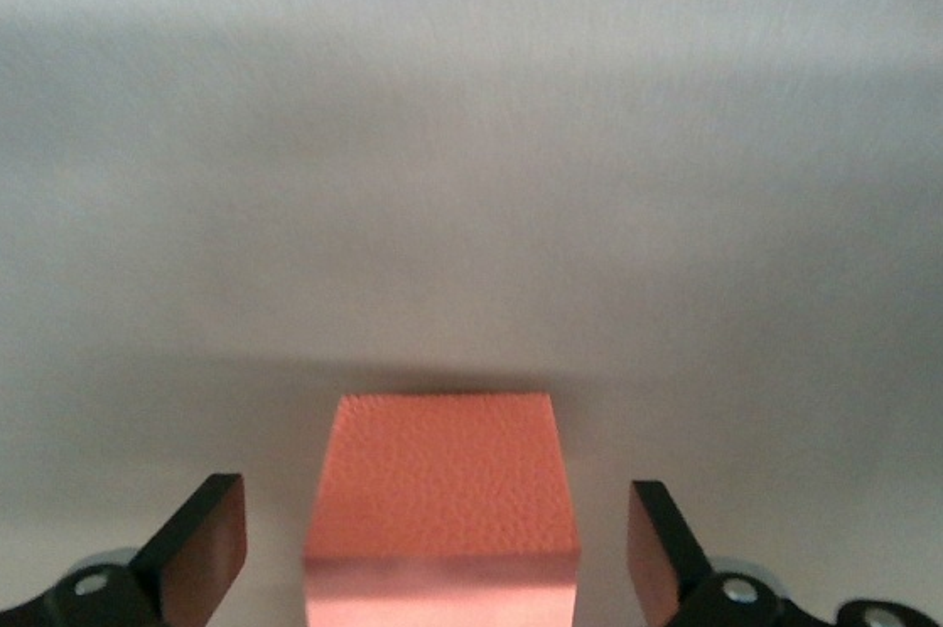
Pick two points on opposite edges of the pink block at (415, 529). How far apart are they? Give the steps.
Physical size: about 5.8 cm
Opposite edges: (309, 529), (576, 529)
Size in pixels = 576 - 309 = 267 px
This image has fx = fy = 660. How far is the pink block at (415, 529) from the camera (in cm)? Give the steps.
Distance from the camera = focal length * physical size / size in pixels = 660 * 5.8 / 267 = 14.3 cm
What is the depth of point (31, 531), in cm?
20.3
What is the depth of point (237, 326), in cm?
17.8
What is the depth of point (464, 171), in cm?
16.3
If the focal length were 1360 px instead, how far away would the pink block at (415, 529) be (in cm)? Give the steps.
Distance from the camera = focal length * physical size / size in pixels = 1360 * 5.8 / 267 = 29.5 cm
